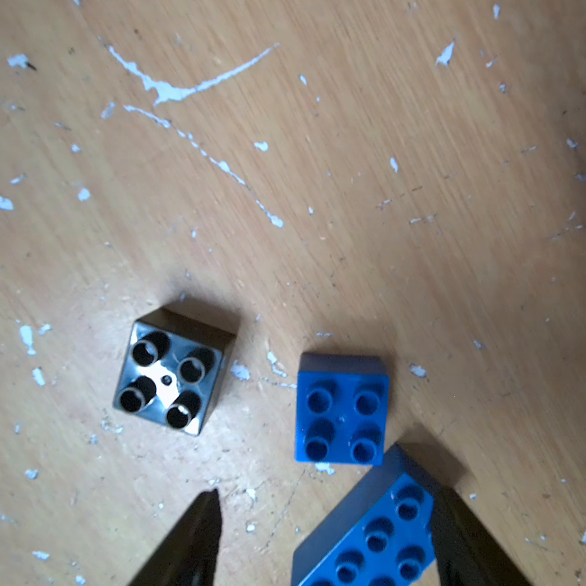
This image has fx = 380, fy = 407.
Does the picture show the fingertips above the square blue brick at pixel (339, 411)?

no

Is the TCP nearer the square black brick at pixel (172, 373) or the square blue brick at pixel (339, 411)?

square blue brick

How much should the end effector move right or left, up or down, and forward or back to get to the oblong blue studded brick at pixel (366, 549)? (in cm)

1.7 to the right, 4.8 down, 2.0 forward

